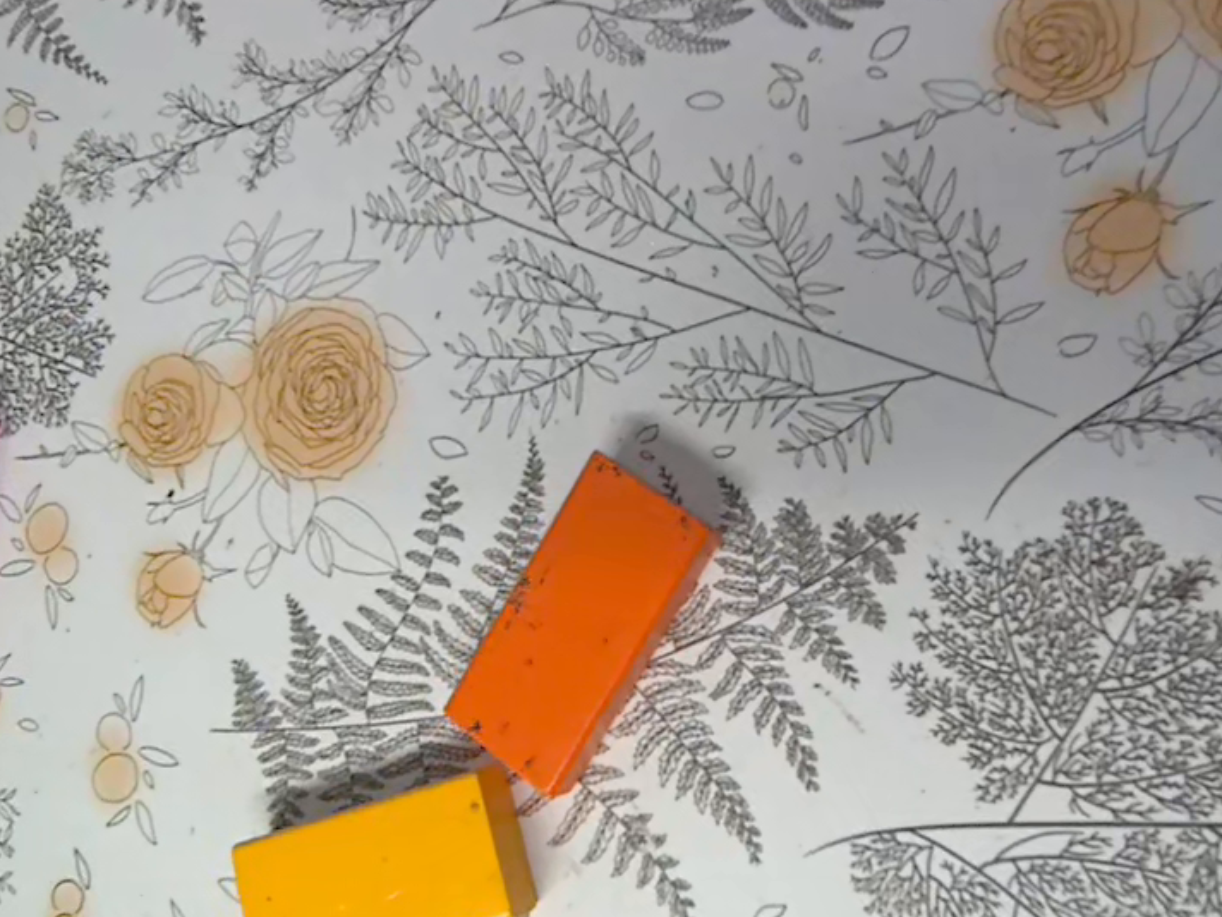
Looking at the picture, what's the actual width of the orange-yellow block at (610, 576)? No need to be exact.
Answer:
It measures about 0.03 m.
Guess the length of the orange-yellow block at (610, 576). No need to be exact.
Answer:
0.06 m.
